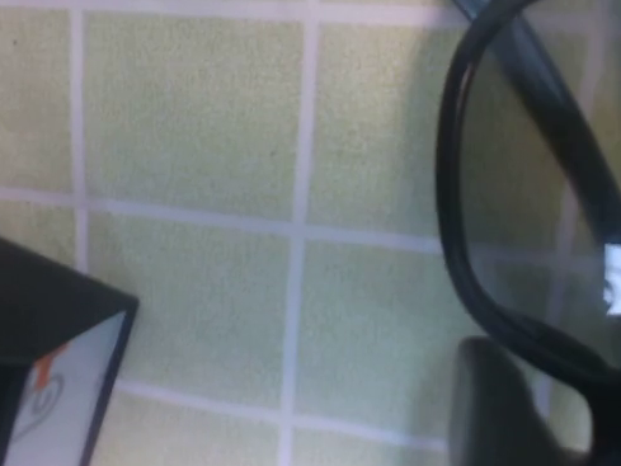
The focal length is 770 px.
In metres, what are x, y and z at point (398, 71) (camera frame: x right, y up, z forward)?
(0.016, 0.029, 0.140)

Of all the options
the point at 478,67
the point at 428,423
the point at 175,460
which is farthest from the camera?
the point at 175,460

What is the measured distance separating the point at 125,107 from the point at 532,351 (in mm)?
92

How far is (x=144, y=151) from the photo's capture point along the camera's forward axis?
0.158m

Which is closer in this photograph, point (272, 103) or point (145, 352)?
point (272, 103)

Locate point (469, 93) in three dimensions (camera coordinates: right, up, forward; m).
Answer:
(0.028, 0.025, 0.137)

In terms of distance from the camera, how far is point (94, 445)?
0.181 m

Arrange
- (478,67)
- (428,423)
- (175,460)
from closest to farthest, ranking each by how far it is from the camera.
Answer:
(478,67) < (428,423) < (175,460)

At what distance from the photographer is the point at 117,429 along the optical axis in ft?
0.593

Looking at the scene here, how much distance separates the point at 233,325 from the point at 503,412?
8.3cm

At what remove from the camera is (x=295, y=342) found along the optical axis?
0.162m

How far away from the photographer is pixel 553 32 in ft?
0.441

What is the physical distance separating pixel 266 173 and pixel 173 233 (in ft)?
0.083

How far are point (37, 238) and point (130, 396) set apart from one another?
4.2cm

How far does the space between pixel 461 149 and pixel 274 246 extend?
4.2 centimetres

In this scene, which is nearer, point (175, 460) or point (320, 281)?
point (320, 281)

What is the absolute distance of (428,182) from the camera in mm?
145

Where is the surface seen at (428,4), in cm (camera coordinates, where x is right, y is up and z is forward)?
(2.0, 4.0, 13.6)

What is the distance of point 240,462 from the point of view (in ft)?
0.575

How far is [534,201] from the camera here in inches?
5.62

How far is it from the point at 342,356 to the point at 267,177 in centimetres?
4.0

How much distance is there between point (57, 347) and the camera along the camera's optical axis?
140 mm
